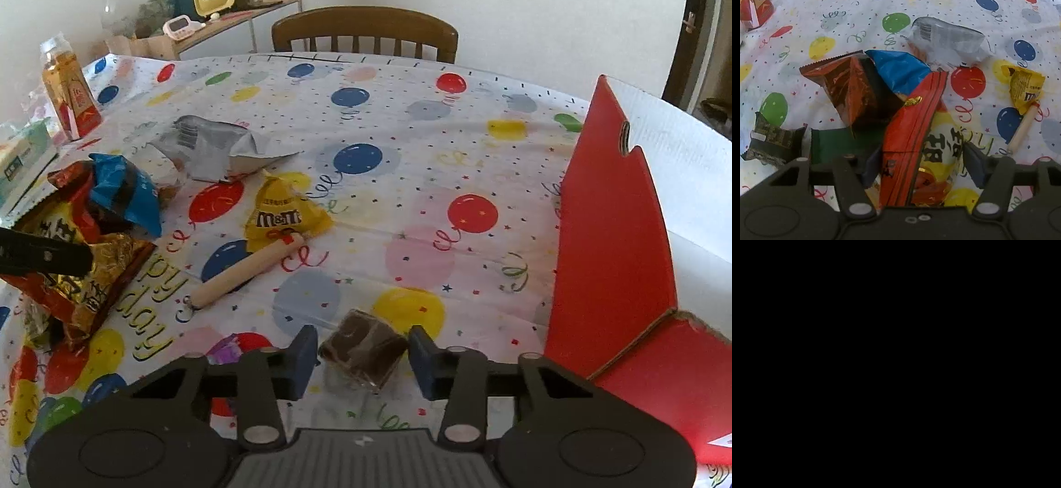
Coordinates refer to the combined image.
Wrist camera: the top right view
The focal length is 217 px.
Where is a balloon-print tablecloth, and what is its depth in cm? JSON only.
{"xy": [871, 0], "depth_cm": 34.4}
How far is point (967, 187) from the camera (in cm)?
18.8
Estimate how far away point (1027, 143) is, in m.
0.217
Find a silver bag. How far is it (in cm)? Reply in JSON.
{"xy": [949, 38], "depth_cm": 26.5}
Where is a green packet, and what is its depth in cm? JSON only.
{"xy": [834, 142], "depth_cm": 19.3}
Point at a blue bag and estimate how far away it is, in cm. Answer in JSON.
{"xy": [898, 70], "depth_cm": 19.8}
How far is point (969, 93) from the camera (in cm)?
24.8
